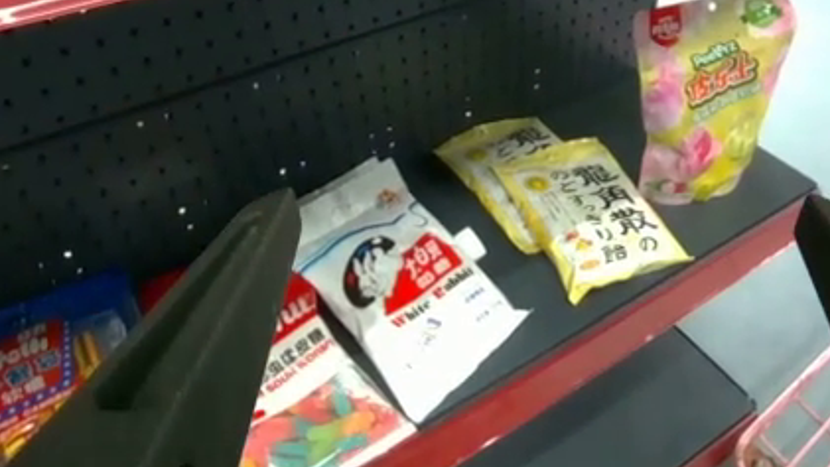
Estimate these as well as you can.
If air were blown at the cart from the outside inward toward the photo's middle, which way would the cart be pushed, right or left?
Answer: left
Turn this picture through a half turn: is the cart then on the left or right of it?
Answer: left
